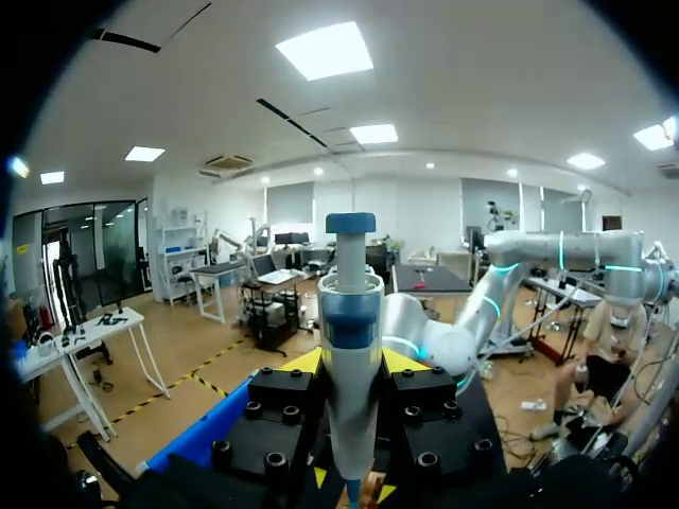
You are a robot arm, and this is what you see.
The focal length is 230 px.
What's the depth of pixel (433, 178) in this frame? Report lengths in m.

4.83 metres

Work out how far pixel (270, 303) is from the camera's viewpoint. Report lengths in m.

2.76 metres

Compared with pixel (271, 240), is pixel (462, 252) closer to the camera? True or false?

False

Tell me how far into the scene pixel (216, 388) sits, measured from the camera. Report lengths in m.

1.47 metres

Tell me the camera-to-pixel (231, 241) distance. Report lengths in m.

2.58 metres

